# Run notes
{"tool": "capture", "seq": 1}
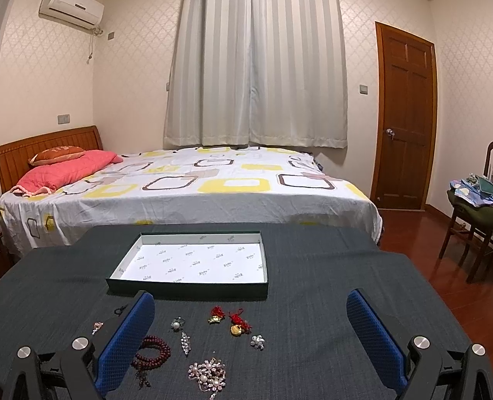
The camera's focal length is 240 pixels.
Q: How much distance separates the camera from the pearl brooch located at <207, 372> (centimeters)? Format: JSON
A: {"answer_cm": 25.2}
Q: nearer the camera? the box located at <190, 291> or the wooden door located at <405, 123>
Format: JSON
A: {"answer": "box"}
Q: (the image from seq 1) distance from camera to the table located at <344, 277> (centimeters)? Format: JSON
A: {"answer_cm": 45.4}
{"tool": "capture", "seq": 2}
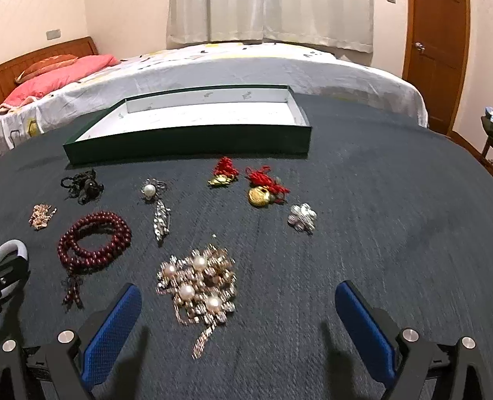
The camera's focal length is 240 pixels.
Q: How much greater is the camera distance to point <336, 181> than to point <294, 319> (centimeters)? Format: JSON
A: {"answer_cm": 10.4}
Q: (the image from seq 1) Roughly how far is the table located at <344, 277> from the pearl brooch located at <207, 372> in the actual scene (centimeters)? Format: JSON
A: {"answer_cm": 33.8}
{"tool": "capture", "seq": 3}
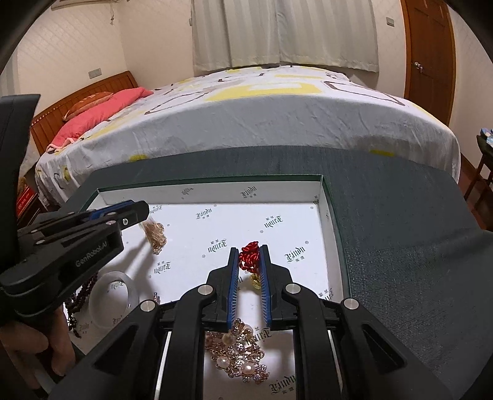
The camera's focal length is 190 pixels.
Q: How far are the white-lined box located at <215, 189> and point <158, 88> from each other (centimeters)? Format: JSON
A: {"answer_cm": 200.4}
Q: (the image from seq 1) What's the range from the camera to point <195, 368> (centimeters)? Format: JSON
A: {"answer_cm": 25.8}
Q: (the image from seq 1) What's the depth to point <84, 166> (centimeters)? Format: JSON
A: {"answer_cm": 136.7}
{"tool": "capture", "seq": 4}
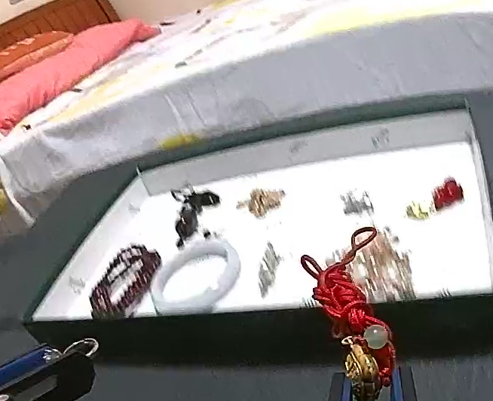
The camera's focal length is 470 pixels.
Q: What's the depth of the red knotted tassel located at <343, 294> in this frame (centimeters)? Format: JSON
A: {"answer_cm": 13.4}
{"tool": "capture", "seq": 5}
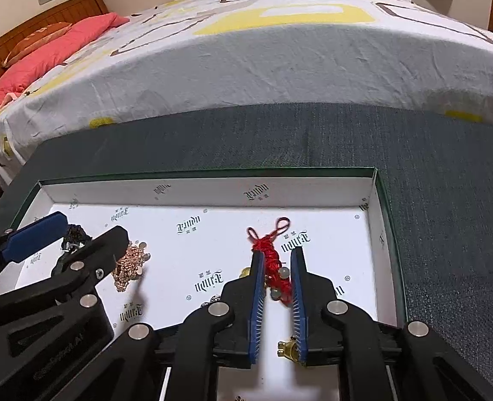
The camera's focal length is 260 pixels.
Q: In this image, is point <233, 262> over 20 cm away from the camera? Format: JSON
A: {"answer": false}
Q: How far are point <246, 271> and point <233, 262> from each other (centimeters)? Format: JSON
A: {"answer_cm": 1.4}
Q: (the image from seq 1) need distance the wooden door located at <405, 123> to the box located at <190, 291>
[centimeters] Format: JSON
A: {"answer_cm": 255.2}
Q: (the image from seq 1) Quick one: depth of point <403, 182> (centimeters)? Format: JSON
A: {"answer_cm": 217.8}
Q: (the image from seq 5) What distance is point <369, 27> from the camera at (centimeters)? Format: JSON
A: {"answer_cm": 22.9}
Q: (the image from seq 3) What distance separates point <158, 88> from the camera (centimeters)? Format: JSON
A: {"answer_cm": 152.3}
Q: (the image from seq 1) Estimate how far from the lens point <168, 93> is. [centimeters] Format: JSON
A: {"answer_cm": 202.3}
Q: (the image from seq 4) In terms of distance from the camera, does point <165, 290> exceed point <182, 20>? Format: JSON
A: {"answer": false}
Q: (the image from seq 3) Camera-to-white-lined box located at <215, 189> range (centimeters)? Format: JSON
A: {"answer_cm": 20.4}
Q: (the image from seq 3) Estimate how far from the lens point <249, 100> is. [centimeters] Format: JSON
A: {"answer_cm": 31.8}
